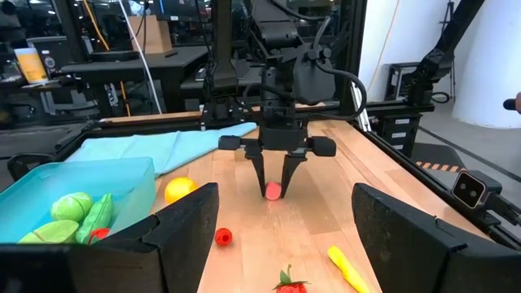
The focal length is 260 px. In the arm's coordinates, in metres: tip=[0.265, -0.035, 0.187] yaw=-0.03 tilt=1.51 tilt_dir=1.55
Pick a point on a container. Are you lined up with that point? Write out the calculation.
Container: pixel (122, 178)
Spot straight below the gripper: below the picture
Gap right in the picture ≈ -0.259 m
Gap up in the picture ≈ 0.298 m
Picture right, in the arm's axes = (cos(yaw), sin(yaw)) = (cos(-0.03), sin(-0.03)) = (1.000, -0.030)
Picture up, in the arm's axes = (-sin(yaw), cos(yaw)) = (0.030, 1.000)
Move = gap right * picture right + gap up * picture up = -0.259 * (1.000, -0.030) + 0.298 * (0.030, 1.000) = (-0.250, 0.306) m
Goal = tip + move = (0.265, -0.035) + (-0.250, 0.306) = (0.015, 0.271) m
Length of the move = sqrt((-0.250)^2 + 0.306^2) = 0.395 m
Lined up (within 0.02 m)? 0.395 >= 0.02, so no
